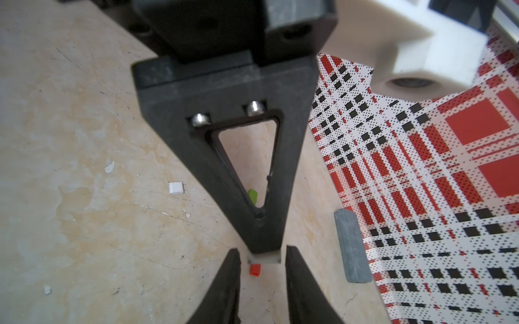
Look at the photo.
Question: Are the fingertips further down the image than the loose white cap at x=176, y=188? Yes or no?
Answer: Yes.

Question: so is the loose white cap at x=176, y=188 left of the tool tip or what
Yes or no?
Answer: Yes.

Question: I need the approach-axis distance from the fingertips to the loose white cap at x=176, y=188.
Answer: ~0.167 meters.

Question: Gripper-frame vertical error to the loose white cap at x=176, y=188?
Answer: Down by 0.073 meters.

